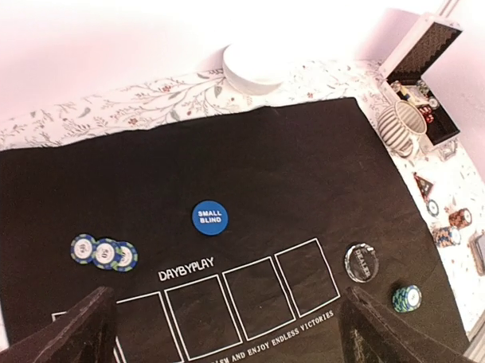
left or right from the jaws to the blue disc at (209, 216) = Left
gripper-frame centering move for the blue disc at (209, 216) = Left by 2.6 centimeters; down by 12.8 centimeters
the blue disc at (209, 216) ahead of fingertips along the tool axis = 23.9 centimeters
